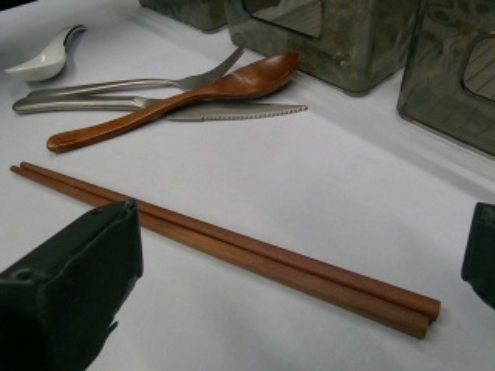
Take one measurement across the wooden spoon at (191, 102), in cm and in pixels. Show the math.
Real size: about 17.6 cm
Edge pixels: (56, 152), (297, 64)
Apparent size = sqrt((297 - 56)^2 + (152 - 64)^2) = 257 px
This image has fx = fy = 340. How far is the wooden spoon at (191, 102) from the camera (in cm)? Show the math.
Depth = focal length * real size / apparent size = 340 * 17.6 / 257 = 23.3 cm
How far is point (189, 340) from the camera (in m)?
0.13
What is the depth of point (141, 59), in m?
0.31
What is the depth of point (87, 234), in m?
0.07
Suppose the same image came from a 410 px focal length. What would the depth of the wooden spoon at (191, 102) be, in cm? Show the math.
Depth = focal length * real size / apparent size = 410 * 17.6 / 257 = 28.1 cm
